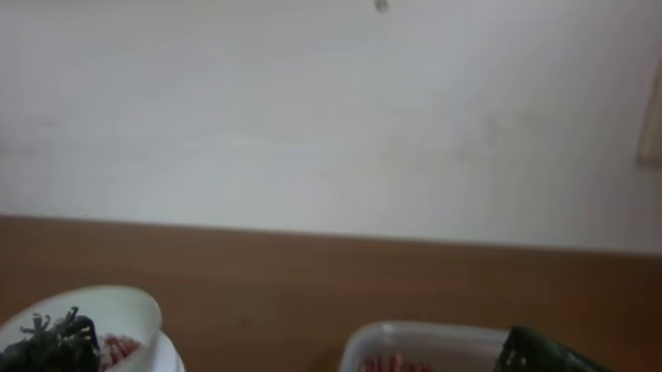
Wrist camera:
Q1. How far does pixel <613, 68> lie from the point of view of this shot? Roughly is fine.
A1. Depth: 54 centimeters.

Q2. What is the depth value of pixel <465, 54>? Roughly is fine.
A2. About 55 centimeters.

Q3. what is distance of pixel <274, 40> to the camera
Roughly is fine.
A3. Around 57 centimeters.

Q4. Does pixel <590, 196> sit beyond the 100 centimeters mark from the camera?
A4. No.

